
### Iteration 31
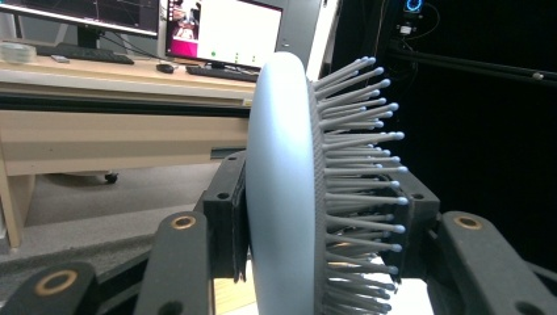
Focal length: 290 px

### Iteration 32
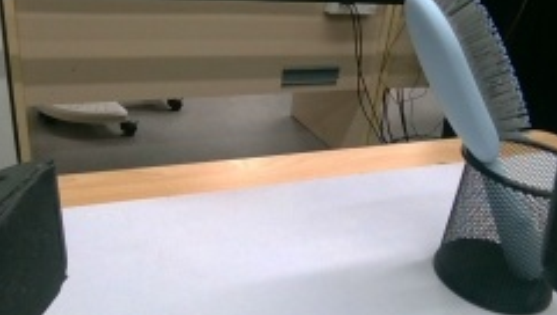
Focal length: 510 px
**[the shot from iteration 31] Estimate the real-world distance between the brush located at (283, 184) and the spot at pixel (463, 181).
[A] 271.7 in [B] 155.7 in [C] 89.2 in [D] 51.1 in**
D

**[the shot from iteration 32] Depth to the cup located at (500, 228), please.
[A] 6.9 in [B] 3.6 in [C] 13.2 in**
C

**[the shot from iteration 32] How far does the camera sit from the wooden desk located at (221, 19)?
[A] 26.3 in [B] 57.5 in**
B

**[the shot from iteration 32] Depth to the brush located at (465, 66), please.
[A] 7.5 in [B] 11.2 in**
B

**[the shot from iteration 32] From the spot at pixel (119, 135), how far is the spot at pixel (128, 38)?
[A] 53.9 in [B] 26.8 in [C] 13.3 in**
B

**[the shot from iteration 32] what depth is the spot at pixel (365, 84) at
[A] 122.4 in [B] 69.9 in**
B

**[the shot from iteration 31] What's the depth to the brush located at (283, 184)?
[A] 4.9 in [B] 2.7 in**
B

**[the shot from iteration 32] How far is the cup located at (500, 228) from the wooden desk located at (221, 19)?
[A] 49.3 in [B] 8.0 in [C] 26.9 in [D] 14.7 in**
A

